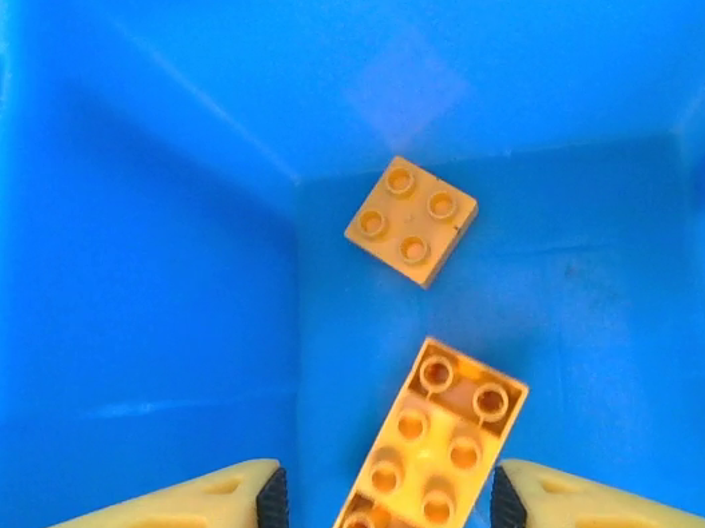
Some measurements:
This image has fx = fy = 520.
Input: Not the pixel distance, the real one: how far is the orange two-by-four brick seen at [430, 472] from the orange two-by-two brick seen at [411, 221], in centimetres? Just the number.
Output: 7.5
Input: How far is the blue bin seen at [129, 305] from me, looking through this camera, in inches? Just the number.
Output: 4.0
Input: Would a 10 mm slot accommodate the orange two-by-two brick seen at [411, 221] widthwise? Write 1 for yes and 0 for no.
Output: 0
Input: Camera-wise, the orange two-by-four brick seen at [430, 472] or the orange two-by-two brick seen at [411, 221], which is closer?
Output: orange two-by-four brick
